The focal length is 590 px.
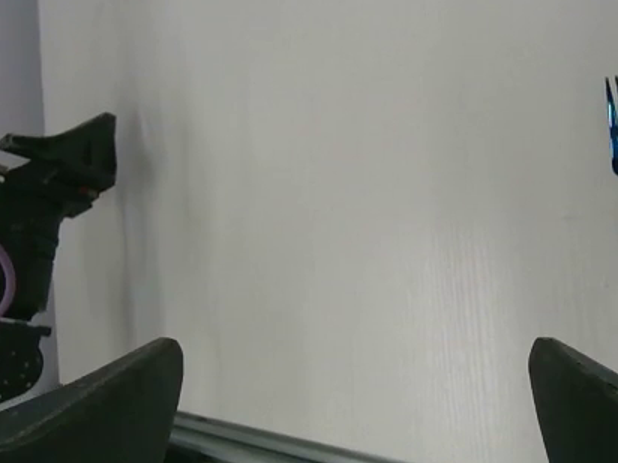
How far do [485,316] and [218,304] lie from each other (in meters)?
0.283

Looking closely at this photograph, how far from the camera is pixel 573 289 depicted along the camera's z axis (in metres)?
0.332

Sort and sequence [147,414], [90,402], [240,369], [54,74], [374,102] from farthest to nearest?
[54,74] > [240,369] > [374,102] > [147,414] > [90,402]

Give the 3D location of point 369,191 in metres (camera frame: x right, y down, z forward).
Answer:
(0.046, -0.030, 0.438)

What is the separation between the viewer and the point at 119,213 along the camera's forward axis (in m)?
0.697

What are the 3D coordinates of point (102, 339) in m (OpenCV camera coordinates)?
(-0.249, 0.132, 0.736)

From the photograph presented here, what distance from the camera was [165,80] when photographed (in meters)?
0.623

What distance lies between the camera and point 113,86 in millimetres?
700

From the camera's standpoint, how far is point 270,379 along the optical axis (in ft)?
1.714

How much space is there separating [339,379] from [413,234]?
137 mm

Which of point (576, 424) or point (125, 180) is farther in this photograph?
point (125, 180)

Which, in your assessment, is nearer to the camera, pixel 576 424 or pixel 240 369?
pixel 576 424

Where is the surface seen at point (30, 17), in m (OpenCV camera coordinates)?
(-0.402, -0.311, 0.909)

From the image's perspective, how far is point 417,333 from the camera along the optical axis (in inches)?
16.19

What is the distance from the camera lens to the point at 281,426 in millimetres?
515

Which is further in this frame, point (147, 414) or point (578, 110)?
point (578, 110)

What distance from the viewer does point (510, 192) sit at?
0.360 metres

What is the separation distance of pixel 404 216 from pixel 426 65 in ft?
0.345

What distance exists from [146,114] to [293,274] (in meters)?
0.274

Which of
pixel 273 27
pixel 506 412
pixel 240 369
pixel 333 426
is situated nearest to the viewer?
pixel 506 412

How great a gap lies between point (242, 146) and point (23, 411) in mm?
457

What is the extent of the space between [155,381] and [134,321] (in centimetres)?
57.8

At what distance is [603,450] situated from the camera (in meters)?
0.098
